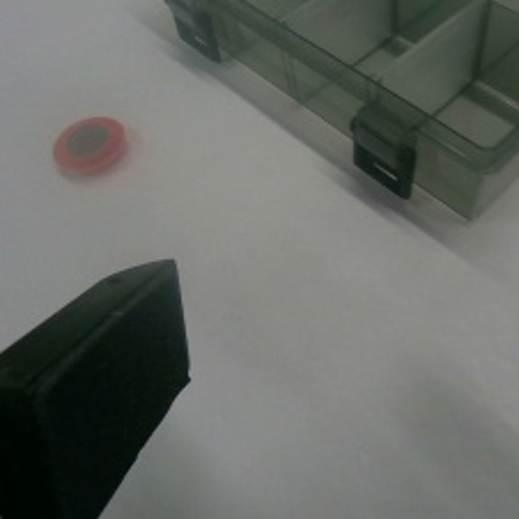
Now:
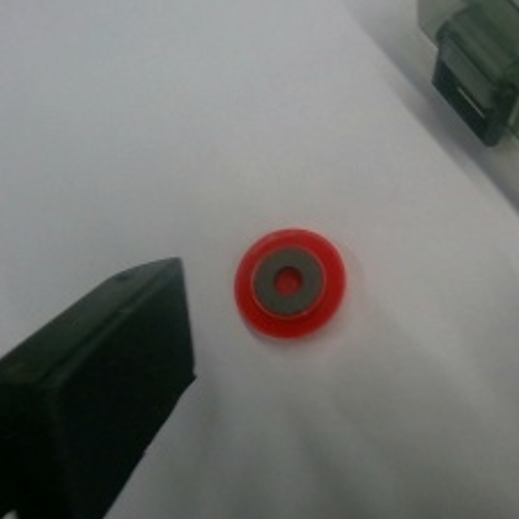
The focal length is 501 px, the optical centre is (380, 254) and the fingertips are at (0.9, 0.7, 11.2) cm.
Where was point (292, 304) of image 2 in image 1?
[90, 151]
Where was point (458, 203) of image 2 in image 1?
[202, 96]
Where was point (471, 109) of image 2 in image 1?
[198, 40]
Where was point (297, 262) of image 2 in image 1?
[95, 131]
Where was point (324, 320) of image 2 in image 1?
[113, 162]
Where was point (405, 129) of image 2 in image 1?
[169, 67]
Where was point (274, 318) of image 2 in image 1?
[77, 161]
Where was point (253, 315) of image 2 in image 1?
[63, 162]
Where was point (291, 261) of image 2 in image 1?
[91, 131]
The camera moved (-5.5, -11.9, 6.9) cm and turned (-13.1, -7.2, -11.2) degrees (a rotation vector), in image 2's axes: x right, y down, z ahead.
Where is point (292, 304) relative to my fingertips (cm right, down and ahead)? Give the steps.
In image 1: (90, 151)
Lens distortion: small
Corrected for the turn = (90, 151) rotated by (13.1, 7.2, 11.2) degrees = (184, -17)
Shift in y = -17 - 304 = -321 px
Pixels from centre = -17 - 254 = -271 px
Depth = (focal length * move down - pixels from centre * move ahead) / shift = (501 * (-11.9) - (-271) * 6.9) / (-321) = (-5961.9 - (-1869.9)) / (-321) = -4092 / (-321) = 12.7 cm
Right of the camera = (x - centre x) * depth / focal length = (292 - 380) * 12.7 / 501 = -2.2 cm
Down from the camera = (y - centre y) * depth / focal length = (304 - 254) * 12.7 / 501 = 1.3 cm
From the fingertips = (right, down, depth) - fingertips = (-2.2, 1.3, 12.7) - (0.9, 0.7, 11.2) = (-3.1, 0.6, 1.5) cm
Is that point where the fingertips would close? maybe
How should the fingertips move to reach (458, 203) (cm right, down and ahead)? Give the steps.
In image 1: (202, 96)
Lens distortion: small
Corrected for the turn = (202, 96) rotated by (13.1, 7.2, 11.2) degrees = (302, -63)
Shift in y = -63 - 203 = -266 px
Pixels from centre = -63 - 254 = -317 px
Depth = (focal length * move down - pixels from centre * move ahead) / shift = (501 * (-11.9) - (-317) * 6.9) / (-266) = (-5961.9 - (-2187.3)) / (-266) = -3774.6 / (-266) = 14.2 cm
Right of the camera = (x - centre x) * depth / focal length = (458 - 380) * 14.2 / 501 = 2.2 cm
Down from the camera = (y - centre y) * depth / focal length = (203 - 254) * 14.2 / 501 = -1.4 cm
From the fingertips = (right, down, depth) - fingertips = (2.2, -1.4, 14.2) - (0.9, 0.7, 11.2) = (1.3, -2.1, 3.0) cm
Is that point where the fingertips would close? no
